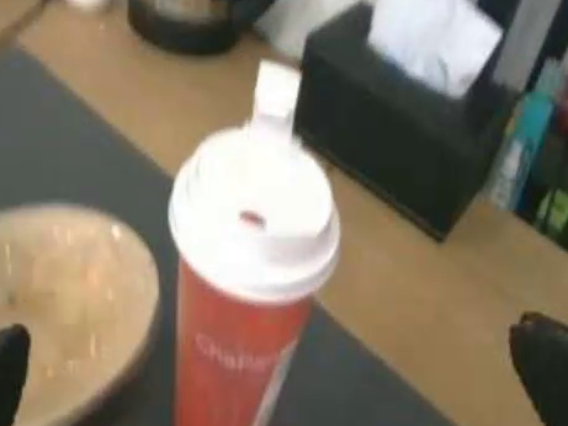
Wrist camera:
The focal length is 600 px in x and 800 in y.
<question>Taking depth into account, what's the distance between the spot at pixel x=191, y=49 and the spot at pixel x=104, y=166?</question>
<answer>around 21.2 cm</answer>
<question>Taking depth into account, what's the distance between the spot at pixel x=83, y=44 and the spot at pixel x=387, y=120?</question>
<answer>around 37.4 cm</answer>
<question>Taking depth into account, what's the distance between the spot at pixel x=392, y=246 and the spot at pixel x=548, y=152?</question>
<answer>around 61.2 cm</answer>
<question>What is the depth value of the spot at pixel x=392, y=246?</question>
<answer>around 61.9 cm</answer>
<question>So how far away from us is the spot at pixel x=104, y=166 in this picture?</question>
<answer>around 59.1 cm</answer>
